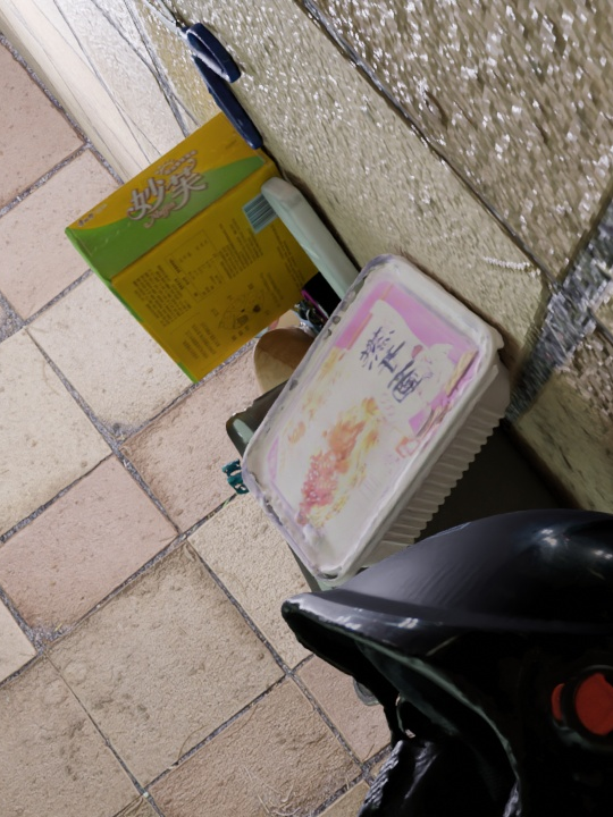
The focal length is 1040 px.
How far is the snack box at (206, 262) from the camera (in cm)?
86.6
